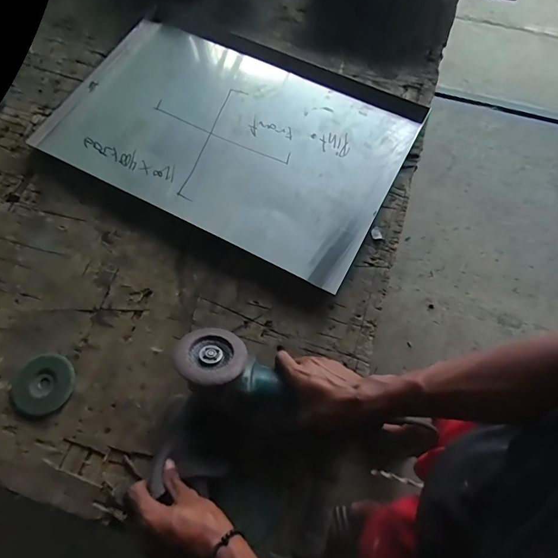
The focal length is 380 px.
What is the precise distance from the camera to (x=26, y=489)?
0.514 m

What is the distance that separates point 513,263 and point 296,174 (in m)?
1.192

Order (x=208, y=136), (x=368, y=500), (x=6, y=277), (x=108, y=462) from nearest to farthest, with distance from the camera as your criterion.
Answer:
(x=108, y=462)
(x=6, y=277)
(x=208, y=136)
(x=368, y=500)

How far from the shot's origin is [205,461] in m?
0.499

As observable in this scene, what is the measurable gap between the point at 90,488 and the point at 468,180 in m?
1.675

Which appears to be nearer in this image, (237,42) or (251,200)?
(251,200)

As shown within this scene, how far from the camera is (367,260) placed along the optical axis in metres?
0.637

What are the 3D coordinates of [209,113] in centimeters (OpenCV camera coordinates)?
(-13.5, -32.2, 74.6)

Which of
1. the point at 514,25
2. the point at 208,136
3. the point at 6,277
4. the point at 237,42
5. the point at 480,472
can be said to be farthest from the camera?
the point at 514,25

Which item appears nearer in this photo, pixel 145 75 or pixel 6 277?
pixel 6 277

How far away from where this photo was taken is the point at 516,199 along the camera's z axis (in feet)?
5.128

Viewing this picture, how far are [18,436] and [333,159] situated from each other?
66.9 cm

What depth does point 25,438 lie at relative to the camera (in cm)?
54.3

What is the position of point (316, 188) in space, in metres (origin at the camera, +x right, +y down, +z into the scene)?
(0.066, -0.160, 0.676)

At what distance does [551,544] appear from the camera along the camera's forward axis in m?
0.266

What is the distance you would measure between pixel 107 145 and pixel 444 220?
50.14 inches

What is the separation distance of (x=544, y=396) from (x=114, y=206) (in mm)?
657

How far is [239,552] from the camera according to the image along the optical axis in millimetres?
381

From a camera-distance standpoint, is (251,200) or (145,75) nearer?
(251,200)

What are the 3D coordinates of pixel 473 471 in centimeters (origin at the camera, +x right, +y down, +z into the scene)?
(23.4, 23.1, 45.7)

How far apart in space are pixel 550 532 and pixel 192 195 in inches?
24.79

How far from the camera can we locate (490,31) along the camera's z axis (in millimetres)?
2110

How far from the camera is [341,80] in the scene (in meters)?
0.759
